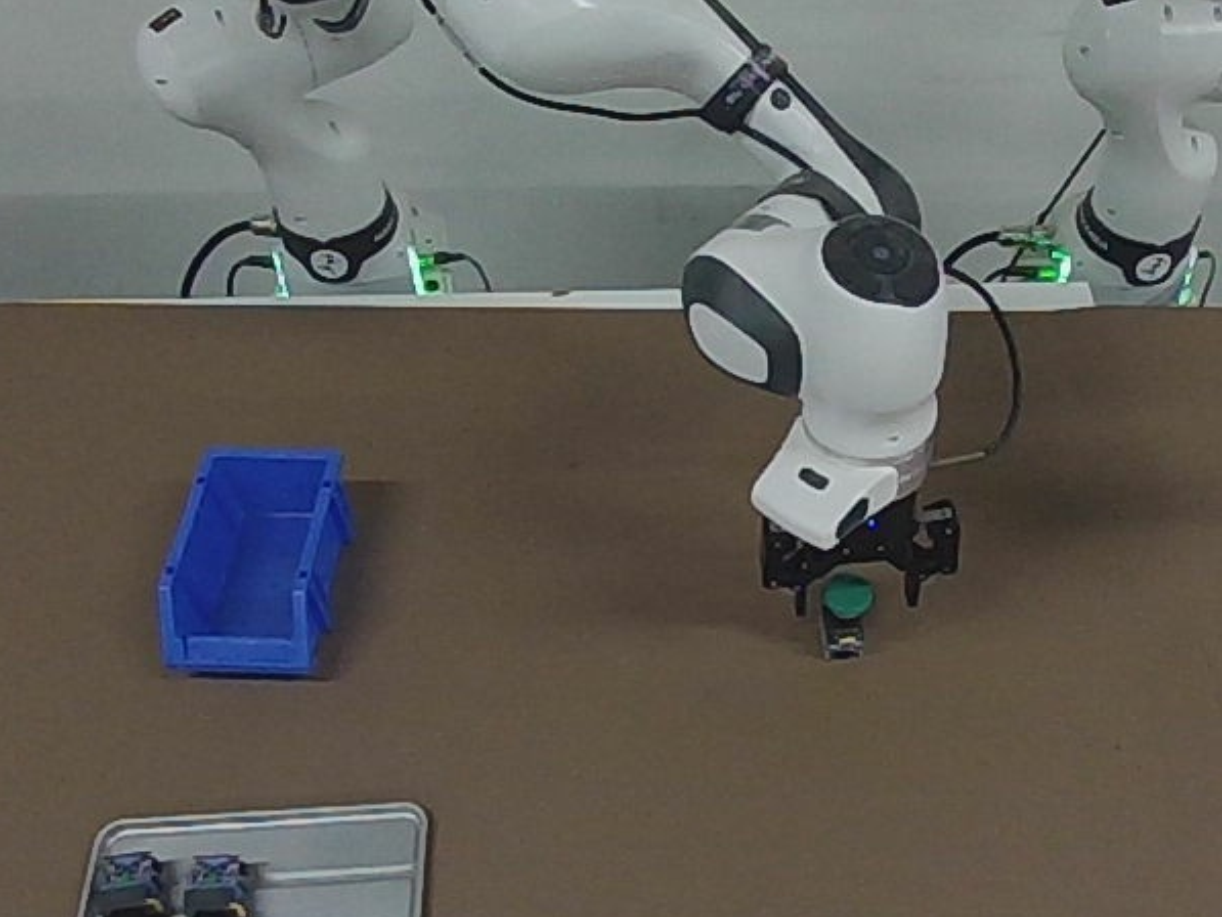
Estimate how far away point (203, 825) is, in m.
0.917
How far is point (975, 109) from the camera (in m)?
1.807
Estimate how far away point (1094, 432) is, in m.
1.156
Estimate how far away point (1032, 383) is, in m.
1.193
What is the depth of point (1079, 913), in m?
0.895
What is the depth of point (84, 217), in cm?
188.6
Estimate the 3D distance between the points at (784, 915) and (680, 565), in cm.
31.0
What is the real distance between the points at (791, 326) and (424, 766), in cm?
44.5
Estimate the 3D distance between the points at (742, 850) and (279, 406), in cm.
60.1
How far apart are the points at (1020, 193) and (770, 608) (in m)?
1.149
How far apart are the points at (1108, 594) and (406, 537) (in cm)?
59.4
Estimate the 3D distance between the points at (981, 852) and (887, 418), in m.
0.346
